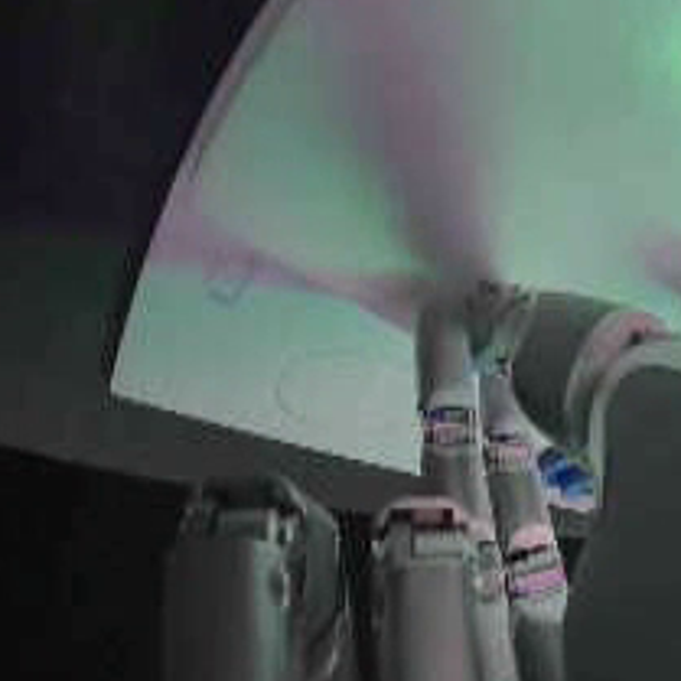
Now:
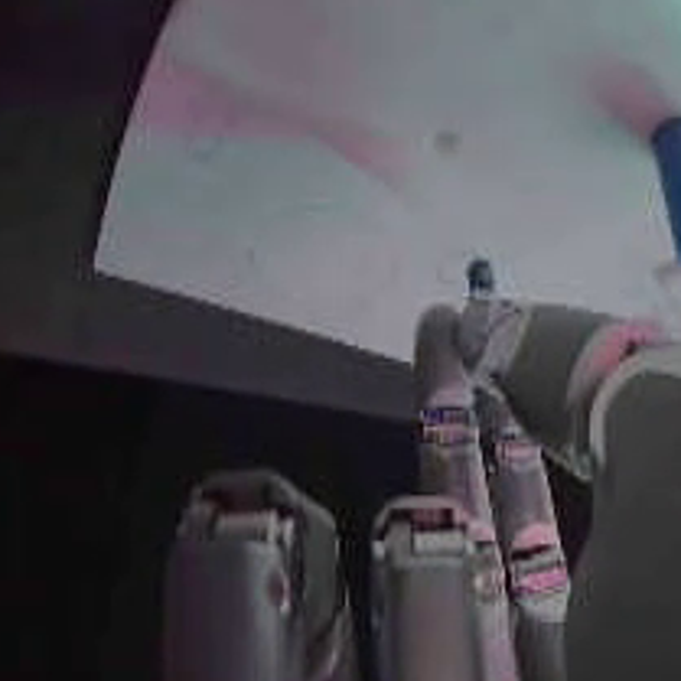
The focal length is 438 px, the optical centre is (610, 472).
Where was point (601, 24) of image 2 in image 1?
[648, 189]
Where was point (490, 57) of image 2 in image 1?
[532, 223]
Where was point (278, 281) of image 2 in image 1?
[302, 414]
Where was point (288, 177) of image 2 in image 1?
[314, 324]
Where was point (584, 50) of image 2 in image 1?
[630, 214]
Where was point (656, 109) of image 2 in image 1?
out of view
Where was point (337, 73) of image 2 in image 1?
[369, 238]
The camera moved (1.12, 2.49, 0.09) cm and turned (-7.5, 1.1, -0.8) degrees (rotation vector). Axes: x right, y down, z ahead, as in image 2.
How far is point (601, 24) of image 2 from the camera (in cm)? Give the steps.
In image 1: (648, 189)
Lens distortion: too large to triangulate
Estimated depth ≈ 9.3 cm
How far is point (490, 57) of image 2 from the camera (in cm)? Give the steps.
In image 1: (532, 223)
Lens distortion: too large to triangulate
Estimated depth ≈ 9.4 cm
